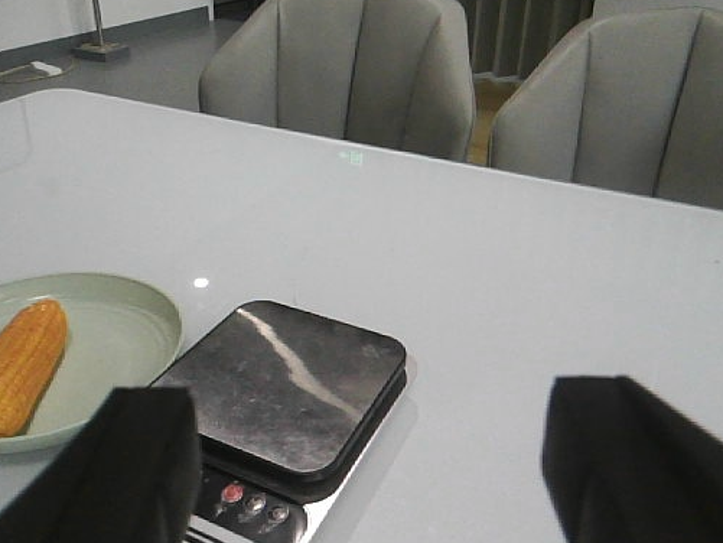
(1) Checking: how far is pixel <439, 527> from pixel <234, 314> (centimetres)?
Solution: 21.1 cm.
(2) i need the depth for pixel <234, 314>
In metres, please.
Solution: 0.524 m.
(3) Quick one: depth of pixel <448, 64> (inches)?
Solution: 43.9 in.
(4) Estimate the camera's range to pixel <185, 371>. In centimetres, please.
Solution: 46.4 cm.
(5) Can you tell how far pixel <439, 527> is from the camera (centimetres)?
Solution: 41.0 cm.
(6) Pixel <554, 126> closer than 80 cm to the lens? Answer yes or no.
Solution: No.
